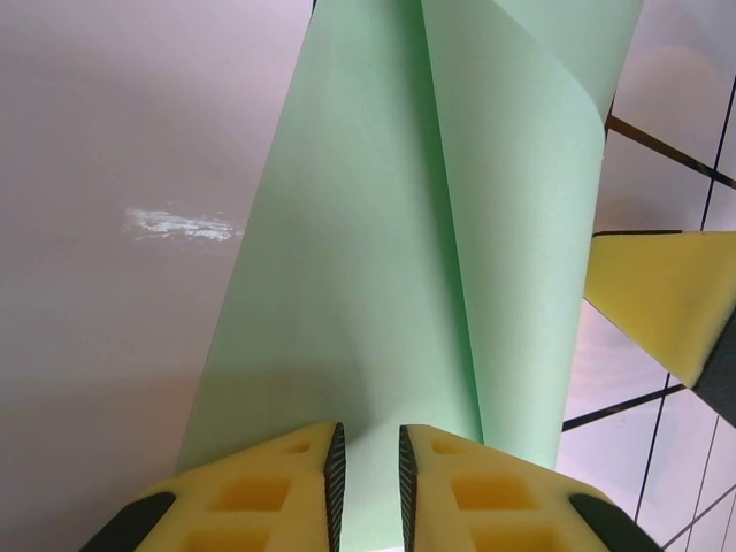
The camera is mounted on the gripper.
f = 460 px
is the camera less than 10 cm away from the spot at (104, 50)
Yes
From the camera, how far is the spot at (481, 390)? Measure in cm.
11.5 cm
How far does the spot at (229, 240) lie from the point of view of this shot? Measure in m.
0.074 m
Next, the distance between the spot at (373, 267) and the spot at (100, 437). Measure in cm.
5.5 cm
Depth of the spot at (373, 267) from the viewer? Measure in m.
0.093 m
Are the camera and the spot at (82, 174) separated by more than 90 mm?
No
